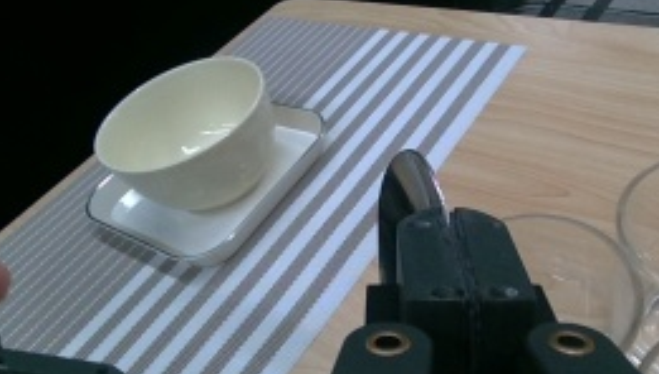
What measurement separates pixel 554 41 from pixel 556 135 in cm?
11.3

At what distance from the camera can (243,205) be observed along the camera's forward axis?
400mm

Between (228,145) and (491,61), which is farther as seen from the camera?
(491,61)

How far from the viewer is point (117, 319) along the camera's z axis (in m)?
0.364

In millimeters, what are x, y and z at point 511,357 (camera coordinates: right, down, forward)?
(27, 25, 77)

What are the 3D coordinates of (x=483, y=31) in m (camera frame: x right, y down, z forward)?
(0.133, -0.133, 0.467)

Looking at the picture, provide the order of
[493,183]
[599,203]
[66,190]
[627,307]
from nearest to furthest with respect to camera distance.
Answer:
[627,307] < [599,203] < [493,183] < [66,190]

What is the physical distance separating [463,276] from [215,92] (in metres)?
0.373

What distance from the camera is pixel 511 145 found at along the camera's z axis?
358 millimetres

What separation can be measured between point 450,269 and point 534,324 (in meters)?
0.016

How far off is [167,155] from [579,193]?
29.7 cm

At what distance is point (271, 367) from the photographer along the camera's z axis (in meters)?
0.298

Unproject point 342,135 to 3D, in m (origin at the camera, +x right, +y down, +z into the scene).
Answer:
(0.011, -0.039, 0.425)

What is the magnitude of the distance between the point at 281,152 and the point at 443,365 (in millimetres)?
357

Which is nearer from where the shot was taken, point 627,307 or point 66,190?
point 627,307

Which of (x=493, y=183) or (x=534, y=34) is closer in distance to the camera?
(x=493, y=183)

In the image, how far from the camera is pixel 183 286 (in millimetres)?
365

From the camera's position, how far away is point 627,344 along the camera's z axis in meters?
0.156

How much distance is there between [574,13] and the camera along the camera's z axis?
159.7 centimetres

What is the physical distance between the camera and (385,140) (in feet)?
1.329

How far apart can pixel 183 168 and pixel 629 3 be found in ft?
5.363

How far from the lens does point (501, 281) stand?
81 mm

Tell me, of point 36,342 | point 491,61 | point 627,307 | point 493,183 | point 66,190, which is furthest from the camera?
point 66,190
